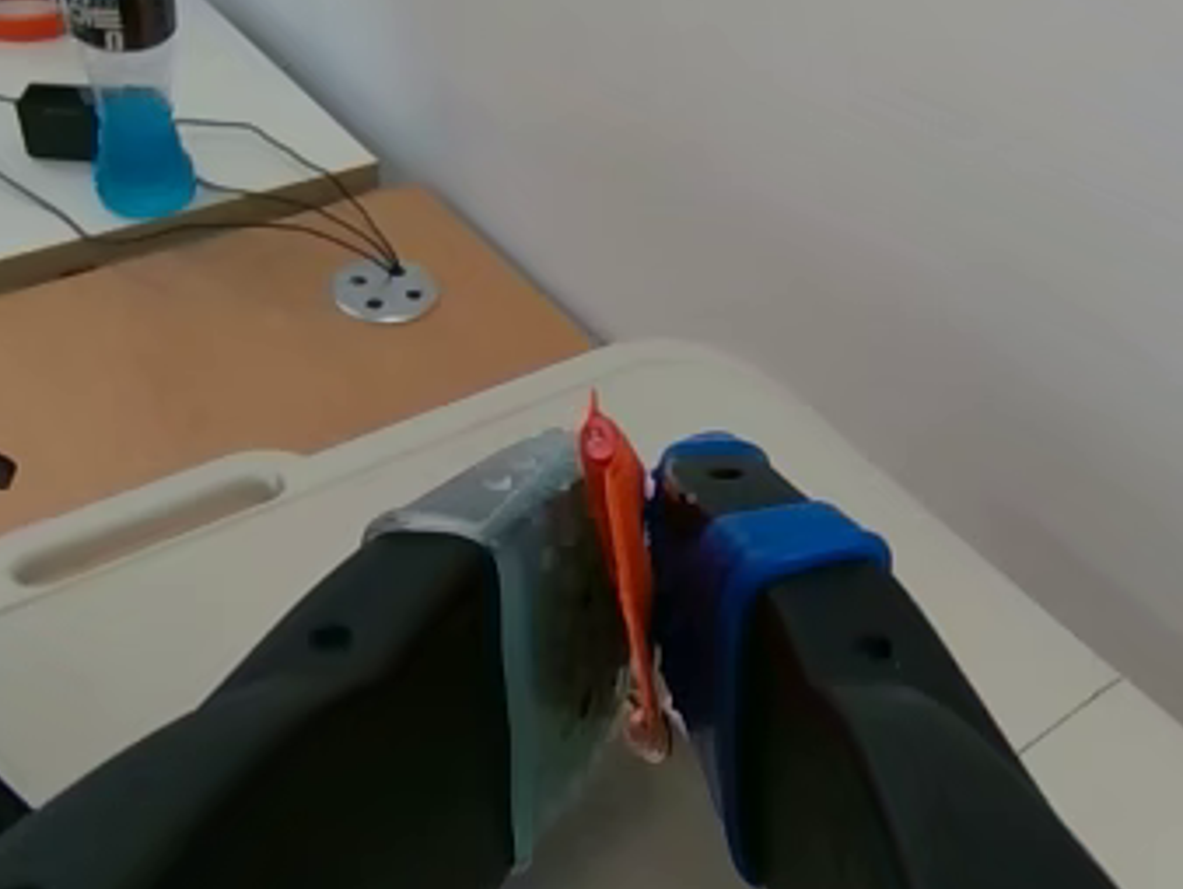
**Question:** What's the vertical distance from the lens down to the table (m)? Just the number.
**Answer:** 0.396

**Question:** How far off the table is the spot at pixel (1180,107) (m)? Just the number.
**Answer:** 0.148

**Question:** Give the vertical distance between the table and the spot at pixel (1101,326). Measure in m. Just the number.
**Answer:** 0.034

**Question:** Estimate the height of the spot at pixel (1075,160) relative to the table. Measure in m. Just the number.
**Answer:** 0.100

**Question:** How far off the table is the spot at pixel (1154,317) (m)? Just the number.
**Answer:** 0.054

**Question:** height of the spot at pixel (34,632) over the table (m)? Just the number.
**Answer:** 0.000

